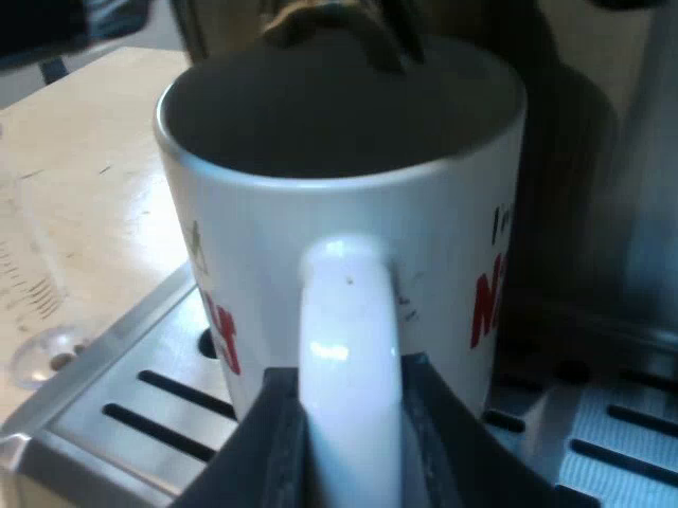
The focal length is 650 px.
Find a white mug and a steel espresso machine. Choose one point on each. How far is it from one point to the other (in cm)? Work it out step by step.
White mug: pixel (346, 249), depth ≈ 12.2 cm
Steel espresso machine: pixel (575, 429), depth ≈ 17.9 cm
Offset in the image plane ≈ 7.9 cm
Depth offset = 17.9 − 12.2 = 5.7 cm
Straight-line distance = √(offset in the image plane² + depth offset²) = √(7.9² + 5.7²) = 9.7 cm
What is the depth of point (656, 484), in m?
0.164
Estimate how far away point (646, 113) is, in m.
0.164
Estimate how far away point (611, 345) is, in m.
0.200
